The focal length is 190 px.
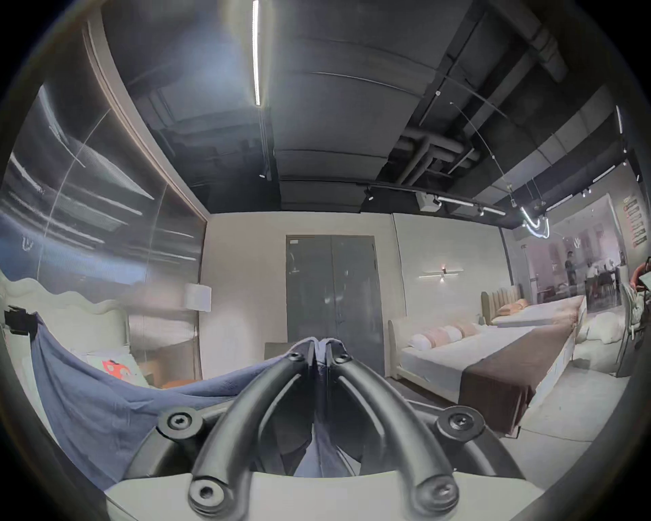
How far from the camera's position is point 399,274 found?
3060 mm

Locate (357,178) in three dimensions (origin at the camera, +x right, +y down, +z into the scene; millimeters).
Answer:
(431, -1100, 2396)

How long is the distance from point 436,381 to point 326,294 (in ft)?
6.172

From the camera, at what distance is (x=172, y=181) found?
1.708 metres

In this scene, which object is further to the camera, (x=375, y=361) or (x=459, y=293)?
(x=459, y=293)

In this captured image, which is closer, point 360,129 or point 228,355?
point 360,129

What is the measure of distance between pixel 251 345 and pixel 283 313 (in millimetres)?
661

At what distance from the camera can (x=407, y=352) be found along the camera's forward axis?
2283 mm

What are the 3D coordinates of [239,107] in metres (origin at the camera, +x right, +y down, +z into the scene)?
(-1.112, -1.992, 1.810)

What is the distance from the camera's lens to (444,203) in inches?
144.48

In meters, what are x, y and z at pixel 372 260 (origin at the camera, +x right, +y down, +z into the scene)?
(0.760, -0.021, 3.061)

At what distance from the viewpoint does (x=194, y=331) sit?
2.248 m

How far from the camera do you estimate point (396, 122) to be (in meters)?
1.463

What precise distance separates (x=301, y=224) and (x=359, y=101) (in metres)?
2.055

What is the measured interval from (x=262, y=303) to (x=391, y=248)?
7.344ft

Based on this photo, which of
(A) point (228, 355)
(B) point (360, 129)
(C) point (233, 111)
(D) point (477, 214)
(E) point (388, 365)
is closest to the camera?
(B) point (360, 129)

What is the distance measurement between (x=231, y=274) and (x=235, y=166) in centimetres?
206.0

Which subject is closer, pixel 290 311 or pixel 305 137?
pixel 305 137

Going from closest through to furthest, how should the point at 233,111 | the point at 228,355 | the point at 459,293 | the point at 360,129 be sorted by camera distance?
the point at 360,129
the point at 233,111
the point at 228,355
the point at 459,293

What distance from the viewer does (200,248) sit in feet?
8.684

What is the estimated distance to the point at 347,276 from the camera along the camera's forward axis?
2.941 metres

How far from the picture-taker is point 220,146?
2529 mm

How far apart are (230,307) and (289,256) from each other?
3.848ft
